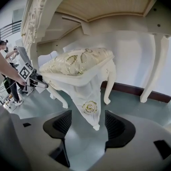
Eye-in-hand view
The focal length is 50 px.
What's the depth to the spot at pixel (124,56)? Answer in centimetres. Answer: 30.0 centimeters
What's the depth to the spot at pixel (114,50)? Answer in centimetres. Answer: 31.9 centimeters
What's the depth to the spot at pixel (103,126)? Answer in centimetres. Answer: 29.3 centimeters
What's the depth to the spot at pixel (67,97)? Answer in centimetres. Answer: 61.1 centimeters
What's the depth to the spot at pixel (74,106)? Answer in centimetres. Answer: 48.6 centimeters
